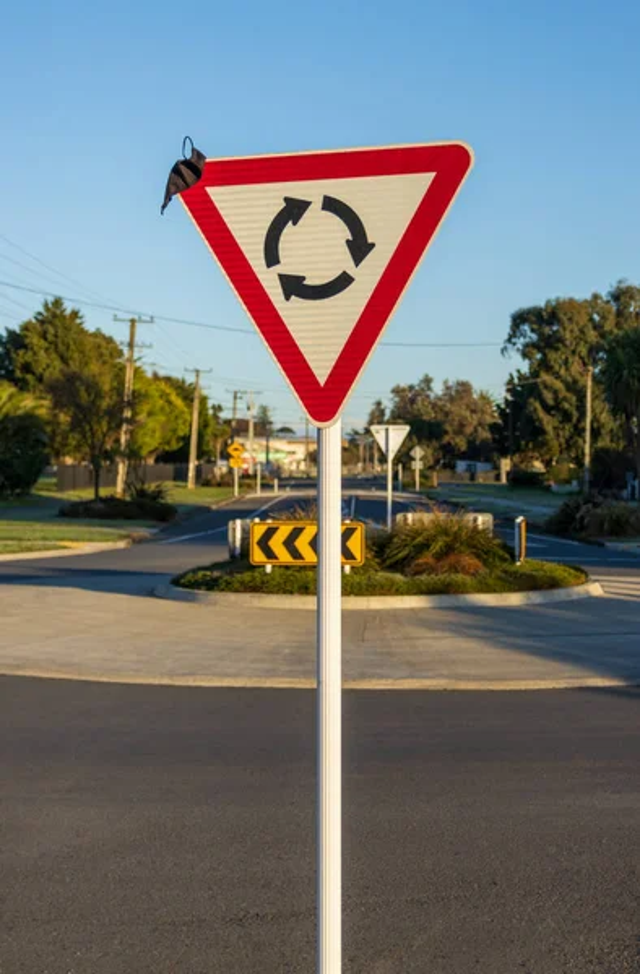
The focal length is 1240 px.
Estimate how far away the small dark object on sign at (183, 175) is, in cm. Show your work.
Edge pixels: (192, 140), (161, 215)
True span: about 21.1 cm
Span in pixels = sqrt((192 - 161)^2 + (215 - 140)^2) = 81 px
Distance from the camera = focal length * true span / span in pixels = 1240 * 21.1 / 81 = 323.0 cm
